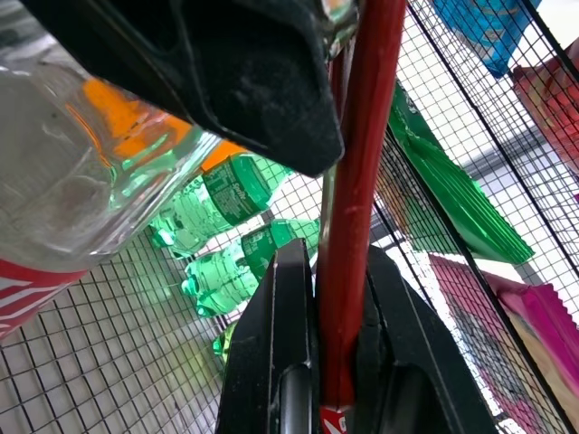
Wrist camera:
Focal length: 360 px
1. What's the camera depth reading for the red handle at 356,182? (in mm)
58 mm
2. How far into the scene is point 286,343, counting from the camera? (in mm)
61 mm
3. Work out how far point 394,32 is from the camera's viewpoint. (in mm)
55 mm
4. How far from the camera would you say point 342,404 is? (in mm)
64 mm
5. Farther one, point 208,185 or point 324,226?
point 208,185
6. In the actual world, point 355,122 is how far from the red handle at 356,182? (in mm)
9 mm
